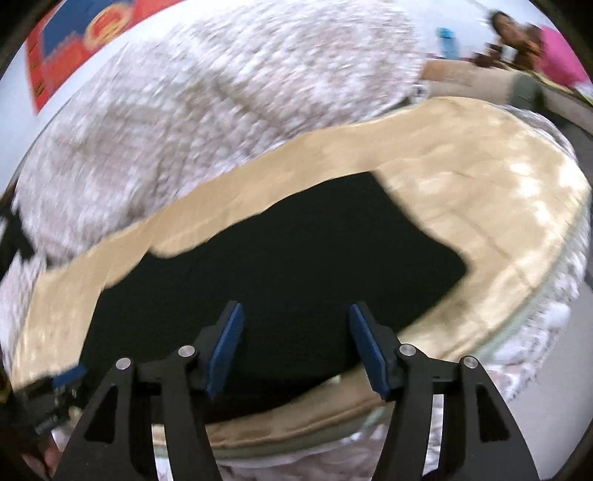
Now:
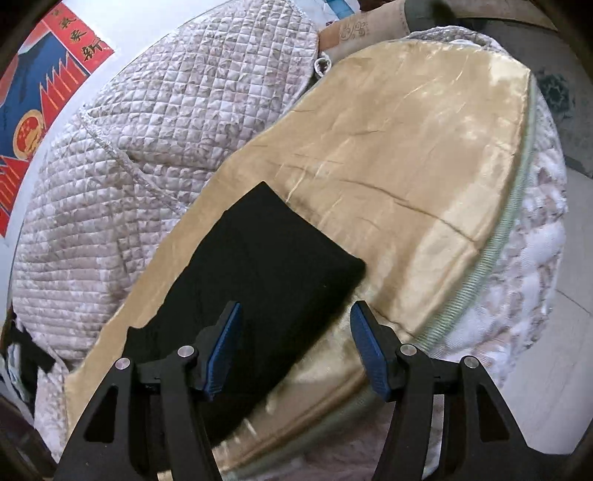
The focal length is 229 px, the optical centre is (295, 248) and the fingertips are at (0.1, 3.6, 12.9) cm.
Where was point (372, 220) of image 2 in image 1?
[466, 246]
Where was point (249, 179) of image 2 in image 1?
[337, 162]
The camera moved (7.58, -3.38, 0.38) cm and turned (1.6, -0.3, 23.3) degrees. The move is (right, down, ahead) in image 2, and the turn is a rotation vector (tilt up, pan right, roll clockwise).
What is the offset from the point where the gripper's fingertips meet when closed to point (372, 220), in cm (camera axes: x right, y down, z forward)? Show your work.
Same point in image 1: (466, 246)
Lens distortion: too large to triangulate
Depth ≈ 13.9 cm
Right of the camera ≈ 4.9 cm
Down from the camera ≈ -1.8 cm
From the fingertips = (right, down, depth) - fingertips = (4.9, -1.8, 13.9) - (0.1, 3.6, 12.9) = (4.8, -5.4, 1.0) cm
Between the fingers? no
